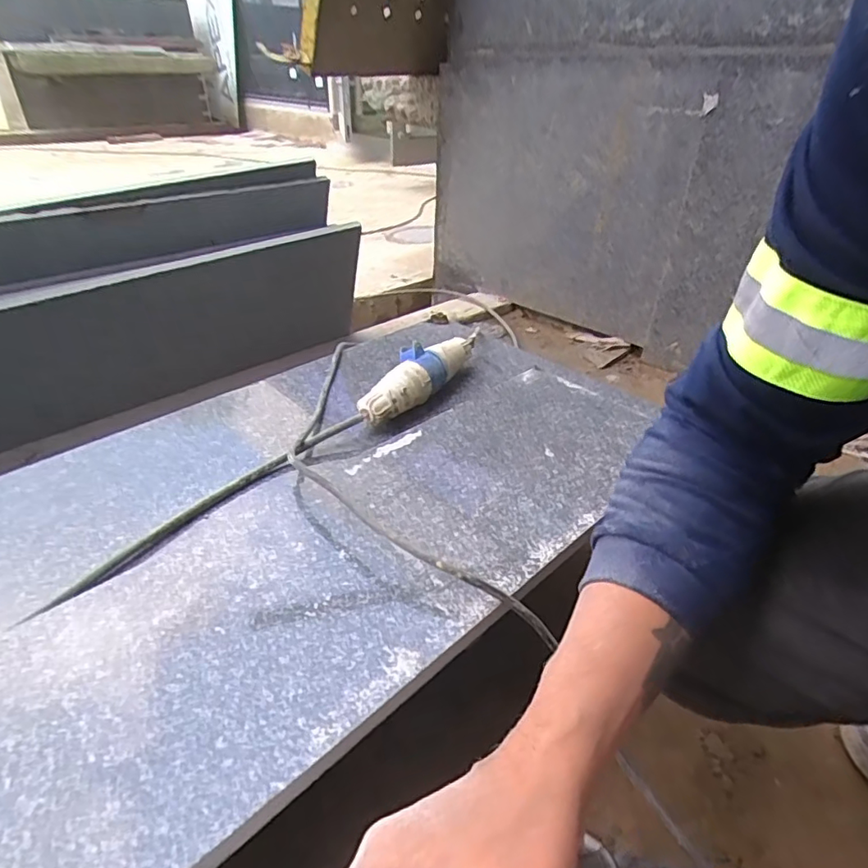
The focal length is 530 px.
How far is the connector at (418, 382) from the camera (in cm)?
64.7
